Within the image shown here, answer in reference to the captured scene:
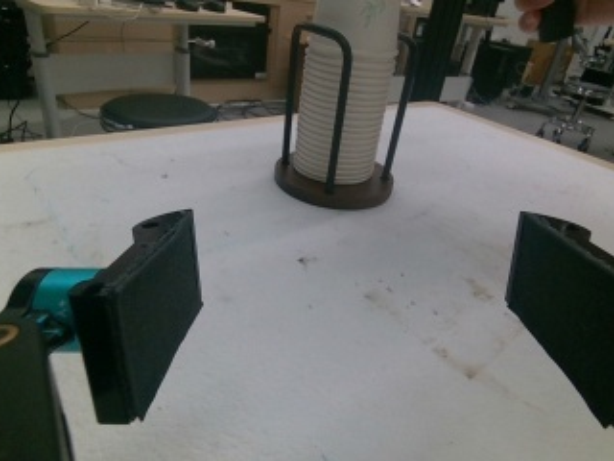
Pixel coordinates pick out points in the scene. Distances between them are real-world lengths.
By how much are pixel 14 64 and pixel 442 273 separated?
2799 millimetres

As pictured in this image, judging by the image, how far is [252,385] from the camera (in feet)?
0.615

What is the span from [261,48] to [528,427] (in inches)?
113.32

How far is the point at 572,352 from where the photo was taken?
79 millimetres

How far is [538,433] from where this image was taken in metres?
0.183

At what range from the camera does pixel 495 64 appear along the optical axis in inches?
133.69

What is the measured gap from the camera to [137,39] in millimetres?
1987

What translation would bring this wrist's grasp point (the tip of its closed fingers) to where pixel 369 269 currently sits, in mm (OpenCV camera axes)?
(29, 18, 161)

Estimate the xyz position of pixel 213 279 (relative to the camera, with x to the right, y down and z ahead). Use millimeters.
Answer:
(-55, 29, 247)

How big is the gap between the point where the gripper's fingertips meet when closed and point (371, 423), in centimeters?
10.0

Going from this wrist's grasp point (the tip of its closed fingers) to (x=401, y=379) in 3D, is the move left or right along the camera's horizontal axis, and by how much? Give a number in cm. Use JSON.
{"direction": "right", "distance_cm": 3.4}

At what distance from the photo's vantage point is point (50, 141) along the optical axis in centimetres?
38.8

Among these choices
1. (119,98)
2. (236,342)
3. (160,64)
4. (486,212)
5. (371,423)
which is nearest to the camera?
(371,423)

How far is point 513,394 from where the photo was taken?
19.9 centimetres

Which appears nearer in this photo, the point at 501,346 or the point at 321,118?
the point at 501,346

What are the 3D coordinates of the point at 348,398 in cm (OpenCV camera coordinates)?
(1.9, 7.6, 18.7)

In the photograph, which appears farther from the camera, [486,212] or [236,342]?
[486,212]

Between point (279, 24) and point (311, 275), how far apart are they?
2.785 metres

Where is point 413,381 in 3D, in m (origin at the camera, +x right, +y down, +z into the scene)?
(0.052, 0.073, 0.199)

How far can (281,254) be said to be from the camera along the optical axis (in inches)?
10.90

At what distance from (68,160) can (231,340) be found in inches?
9.90

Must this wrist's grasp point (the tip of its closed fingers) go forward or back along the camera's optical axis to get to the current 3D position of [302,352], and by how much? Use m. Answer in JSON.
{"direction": "forward", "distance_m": 0.094}

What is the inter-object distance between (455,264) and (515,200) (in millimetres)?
158

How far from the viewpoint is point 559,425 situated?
7.37 inches

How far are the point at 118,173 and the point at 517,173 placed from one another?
1.379ft

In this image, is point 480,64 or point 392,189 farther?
point 480,64

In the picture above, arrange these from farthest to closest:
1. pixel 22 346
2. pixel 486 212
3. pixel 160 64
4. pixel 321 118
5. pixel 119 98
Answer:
1. pixel 160 64
2. pixel 119 98
3. pixel 486 212
4. pixel 321 118
5. pixel 22 346
